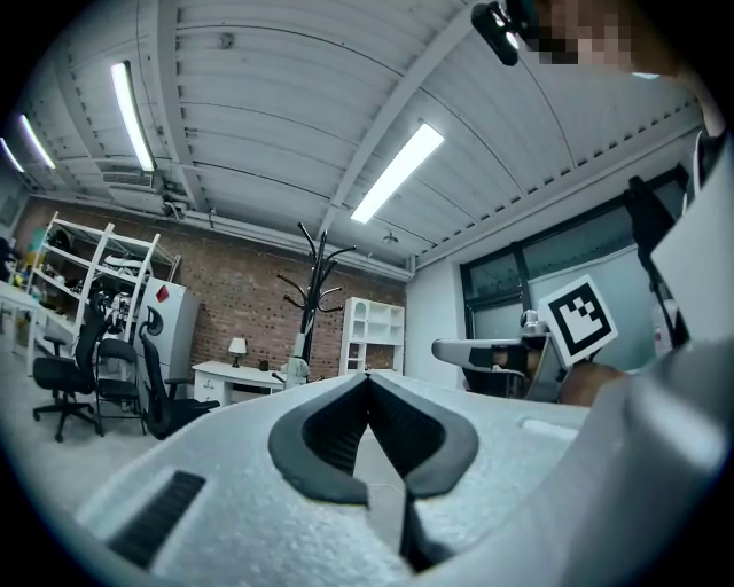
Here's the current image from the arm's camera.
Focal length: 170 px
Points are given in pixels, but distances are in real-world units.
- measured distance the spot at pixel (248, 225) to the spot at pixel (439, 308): 10.0 ft.
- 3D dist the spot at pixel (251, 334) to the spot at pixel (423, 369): 8.7 ft.
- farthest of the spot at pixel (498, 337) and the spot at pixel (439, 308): The spot at pixel (439, 308).
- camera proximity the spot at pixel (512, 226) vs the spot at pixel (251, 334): The spot at pixel (512, 226).
